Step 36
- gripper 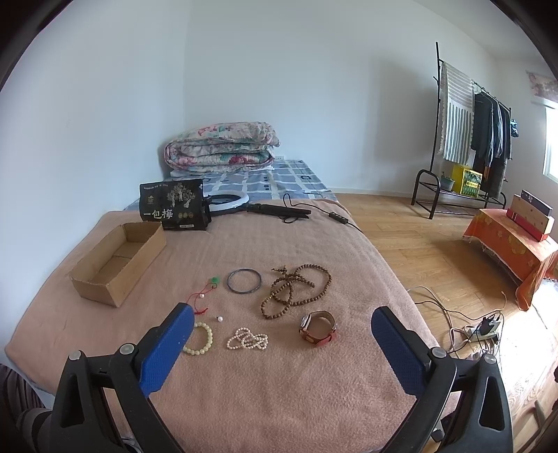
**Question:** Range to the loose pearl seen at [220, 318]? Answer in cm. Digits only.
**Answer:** 33.7

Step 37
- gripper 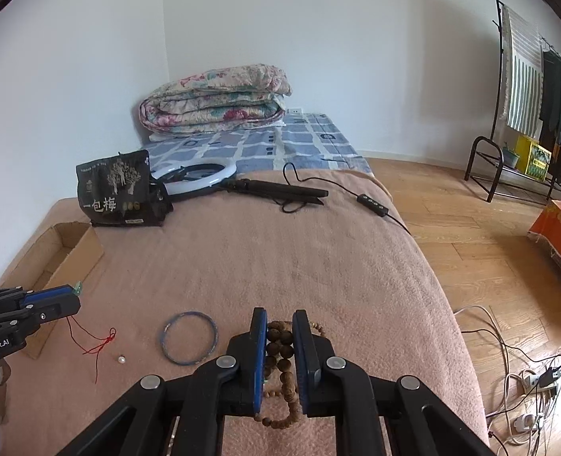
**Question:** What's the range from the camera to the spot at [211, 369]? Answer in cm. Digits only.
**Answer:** 6.8

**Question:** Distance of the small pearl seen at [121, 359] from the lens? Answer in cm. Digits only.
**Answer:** 21.3

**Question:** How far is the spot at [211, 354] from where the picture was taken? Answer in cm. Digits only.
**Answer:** 23.2

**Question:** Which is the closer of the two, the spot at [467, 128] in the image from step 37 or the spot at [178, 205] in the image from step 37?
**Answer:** spot at [178, 205] in the image from step 37

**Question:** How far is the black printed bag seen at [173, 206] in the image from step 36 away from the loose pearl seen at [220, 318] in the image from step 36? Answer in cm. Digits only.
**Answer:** 41.8

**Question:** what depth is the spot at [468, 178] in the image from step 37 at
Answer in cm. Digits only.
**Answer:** 143.8

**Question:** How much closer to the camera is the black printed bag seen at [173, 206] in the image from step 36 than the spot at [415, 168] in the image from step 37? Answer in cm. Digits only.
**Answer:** 96.0

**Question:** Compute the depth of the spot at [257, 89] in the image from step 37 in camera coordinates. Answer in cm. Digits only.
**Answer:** 98.5

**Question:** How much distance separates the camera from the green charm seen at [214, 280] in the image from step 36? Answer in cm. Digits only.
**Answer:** 42.3

